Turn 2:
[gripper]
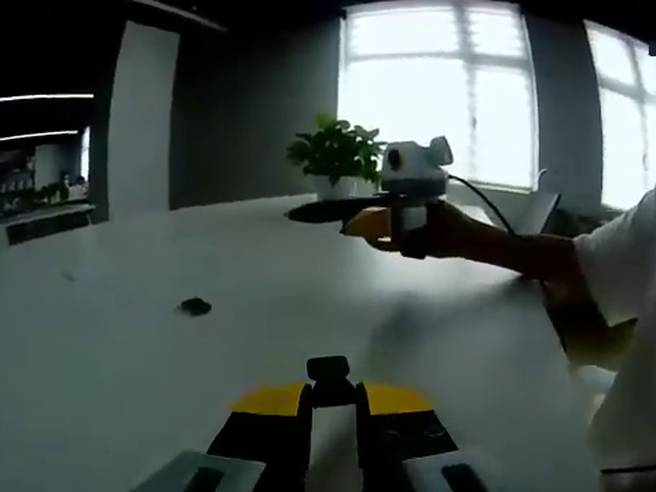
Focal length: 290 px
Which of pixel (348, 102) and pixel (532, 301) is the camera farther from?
Pixel (348, 102), I'd say.
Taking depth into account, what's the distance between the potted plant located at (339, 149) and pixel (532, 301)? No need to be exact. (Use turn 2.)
Roughly 85 cm in a straight line.
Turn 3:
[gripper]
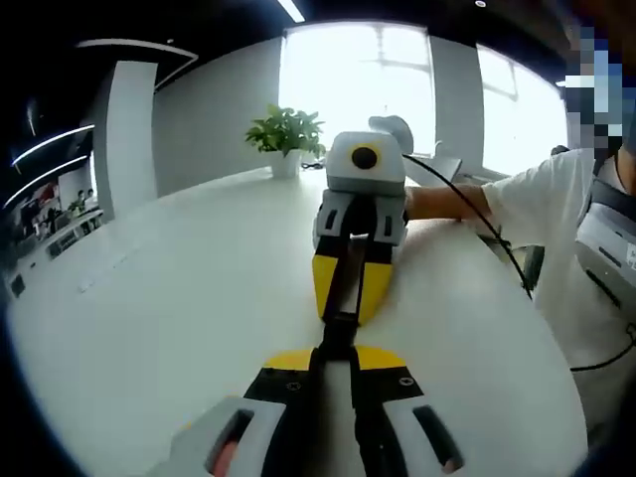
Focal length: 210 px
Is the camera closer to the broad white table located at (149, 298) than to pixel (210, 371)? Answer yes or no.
No.
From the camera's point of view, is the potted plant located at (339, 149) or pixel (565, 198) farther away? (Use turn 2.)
Pixel (565, 198) is farther.
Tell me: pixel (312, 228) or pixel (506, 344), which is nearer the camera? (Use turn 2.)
Pixel (506, 344), I think.
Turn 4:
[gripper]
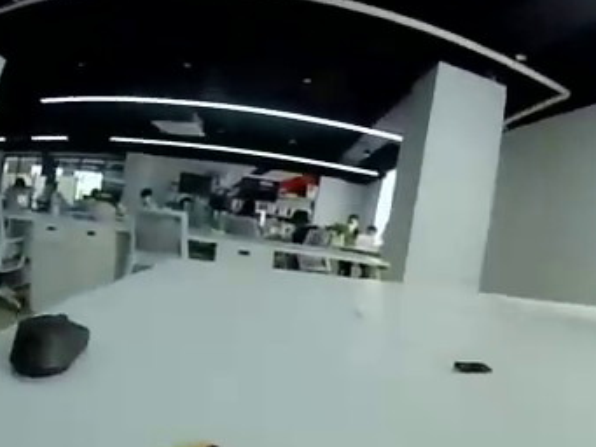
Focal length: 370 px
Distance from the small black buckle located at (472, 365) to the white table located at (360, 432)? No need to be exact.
Approximately 21 cm.
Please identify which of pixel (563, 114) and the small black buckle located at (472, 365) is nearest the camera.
That would be the small black buckle located at (472, 365).
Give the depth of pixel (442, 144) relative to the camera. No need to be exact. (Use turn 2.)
About 31 cm from the camera.
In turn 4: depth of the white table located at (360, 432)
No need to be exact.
20 cm from the camera.
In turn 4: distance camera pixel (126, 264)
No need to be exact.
Close to 239 cm.
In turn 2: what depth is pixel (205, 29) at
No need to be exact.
Its depth is about 236 cm.
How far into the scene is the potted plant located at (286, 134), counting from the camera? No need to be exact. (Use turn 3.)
Looks like 80 cm.
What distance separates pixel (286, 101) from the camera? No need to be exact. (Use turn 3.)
Roughly 200 cm from the viewpoint.
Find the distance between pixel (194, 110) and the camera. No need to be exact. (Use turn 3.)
Maybe 198 cm.
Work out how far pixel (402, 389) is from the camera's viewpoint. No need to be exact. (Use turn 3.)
6 cm or so.
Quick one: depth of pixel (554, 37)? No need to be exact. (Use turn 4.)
That's 209 cm.
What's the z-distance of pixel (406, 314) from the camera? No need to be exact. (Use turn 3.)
It's roughly 15 cm from the lens.
